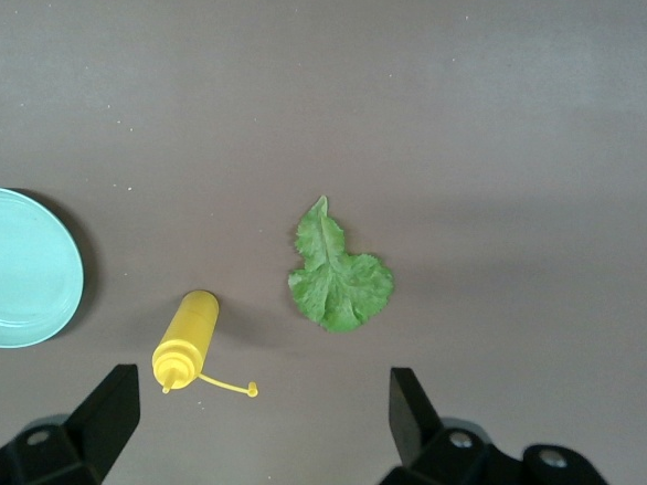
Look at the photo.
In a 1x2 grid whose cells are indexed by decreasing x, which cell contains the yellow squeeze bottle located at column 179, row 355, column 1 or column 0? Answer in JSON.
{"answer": "column 1"}
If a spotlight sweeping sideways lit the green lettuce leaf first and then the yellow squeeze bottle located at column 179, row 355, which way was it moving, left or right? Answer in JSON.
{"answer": "left"}
